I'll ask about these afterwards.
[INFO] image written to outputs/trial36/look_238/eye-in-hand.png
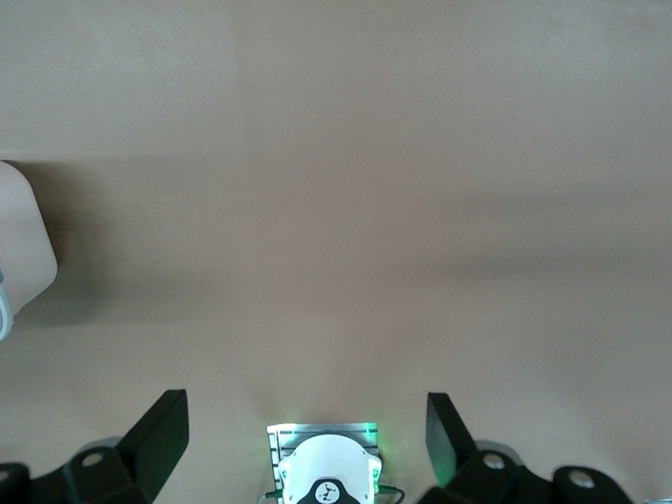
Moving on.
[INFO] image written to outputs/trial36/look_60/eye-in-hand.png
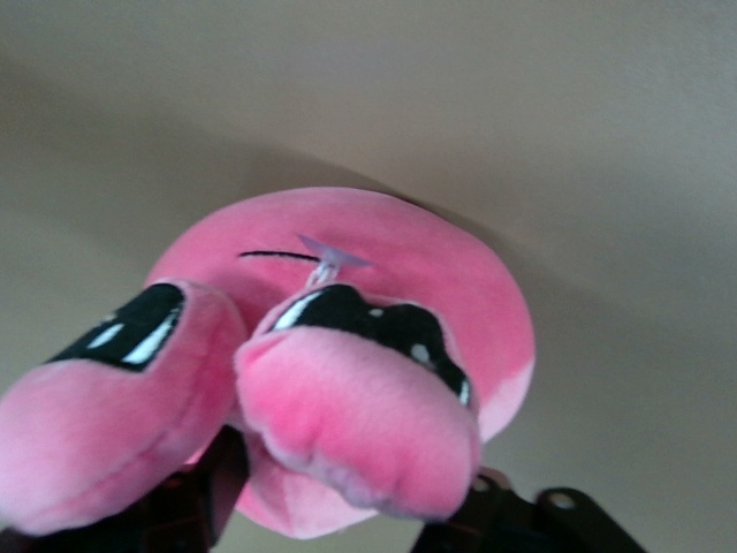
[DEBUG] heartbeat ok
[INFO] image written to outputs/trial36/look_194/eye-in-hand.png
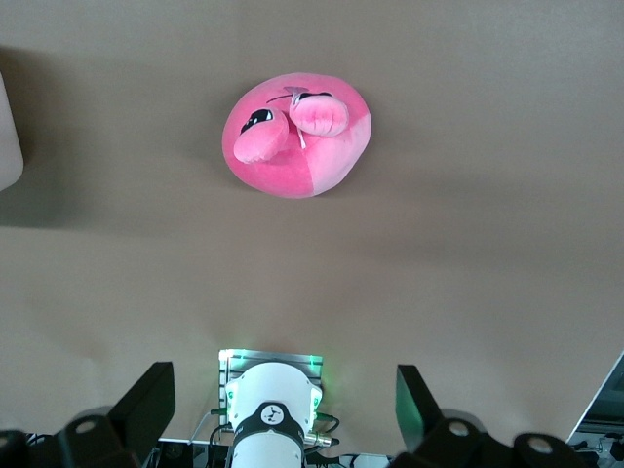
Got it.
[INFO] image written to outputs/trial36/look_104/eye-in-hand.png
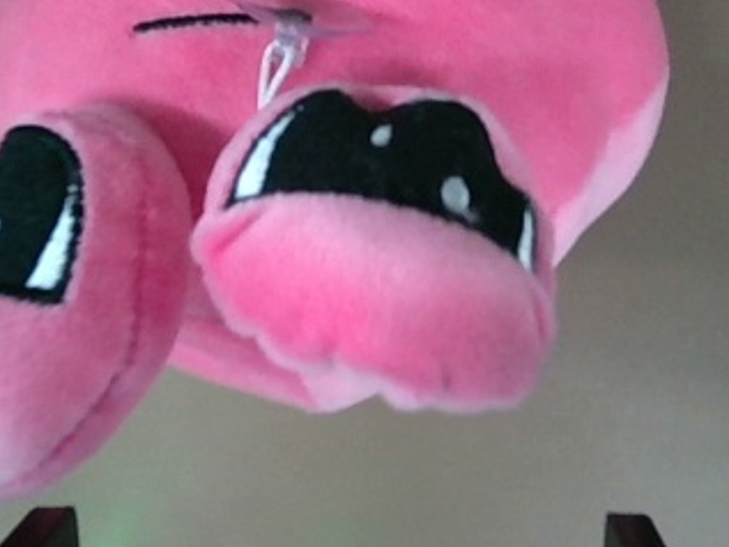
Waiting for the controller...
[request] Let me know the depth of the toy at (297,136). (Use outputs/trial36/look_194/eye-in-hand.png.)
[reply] I'd estimate 381 millimetres.
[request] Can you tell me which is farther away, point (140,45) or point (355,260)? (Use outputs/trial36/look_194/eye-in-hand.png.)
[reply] That's point (355,260).
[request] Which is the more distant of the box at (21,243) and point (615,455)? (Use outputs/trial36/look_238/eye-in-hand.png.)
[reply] It would be point (615,455).
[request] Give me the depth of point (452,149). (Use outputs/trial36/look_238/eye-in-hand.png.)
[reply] 548 millimetres, roughly.
